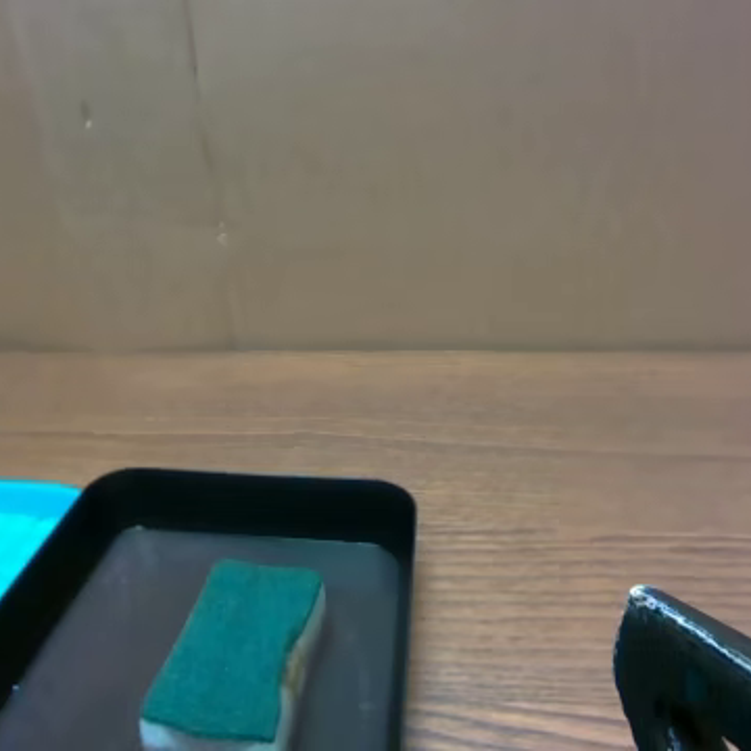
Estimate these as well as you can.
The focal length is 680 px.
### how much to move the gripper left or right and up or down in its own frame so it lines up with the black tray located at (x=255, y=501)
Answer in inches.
Left: 0.8 inches, down: 6.3 inches

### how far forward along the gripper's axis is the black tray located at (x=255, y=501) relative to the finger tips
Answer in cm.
25.3 centimetres

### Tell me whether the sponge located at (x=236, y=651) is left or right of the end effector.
Left

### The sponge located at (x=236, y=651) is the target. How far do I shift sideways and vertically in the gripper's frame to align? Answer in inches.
Left: 0.9 inches, down: 6.1 inches

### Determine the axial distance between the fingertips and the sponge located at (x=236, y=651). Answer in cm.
13.8 centimetres

